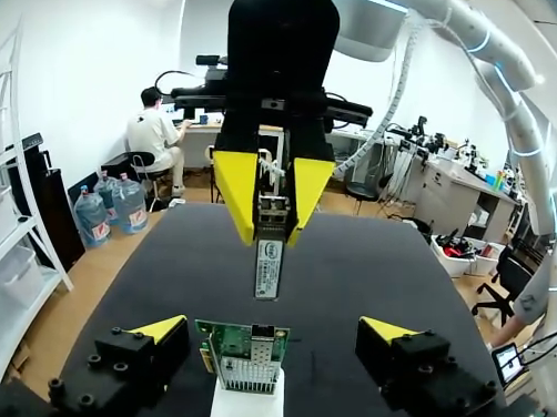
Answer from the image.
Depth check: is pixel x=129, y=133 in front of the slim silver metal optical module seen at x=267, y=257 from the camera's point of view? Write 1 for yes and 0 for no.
0

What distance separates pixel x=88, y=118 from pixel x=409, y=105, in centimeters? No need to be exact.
366 cm

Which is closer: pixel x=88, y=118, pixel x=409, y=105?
pixel x=88, y=118

